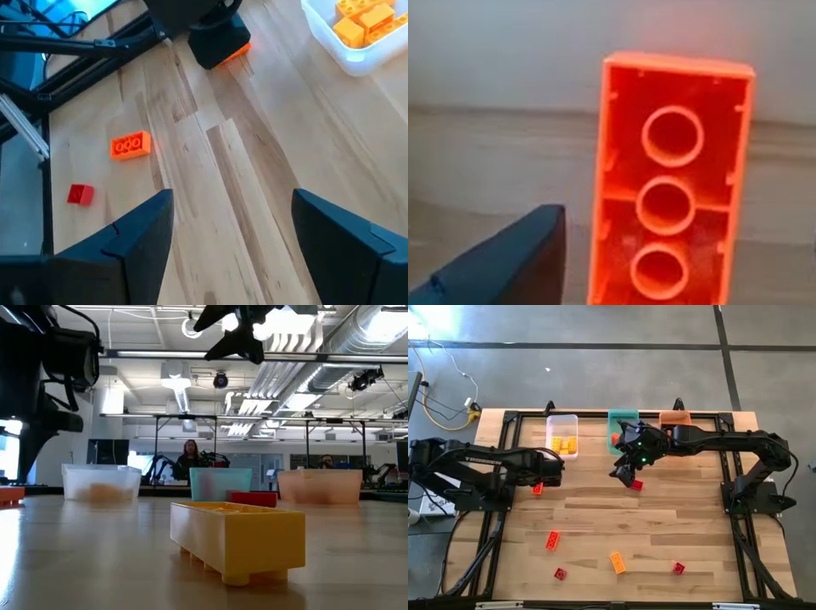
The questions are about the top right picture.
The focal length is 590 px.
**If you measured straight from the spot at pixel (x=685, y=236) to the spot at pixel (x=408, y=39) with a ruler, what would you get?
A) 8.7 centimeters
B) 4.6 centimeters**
A

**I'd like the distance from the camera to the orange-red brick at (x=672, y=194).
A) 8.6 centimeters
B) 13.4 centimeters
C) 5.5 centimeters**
B

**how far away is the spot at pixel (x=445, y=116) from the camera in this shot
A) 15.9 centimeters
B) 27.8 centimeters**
A

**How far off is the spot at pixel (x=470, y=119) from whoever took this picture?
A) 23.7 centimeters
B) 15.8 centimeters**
B

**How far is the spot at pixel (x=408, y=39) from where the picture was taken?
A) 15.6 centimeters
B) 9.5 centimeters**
A

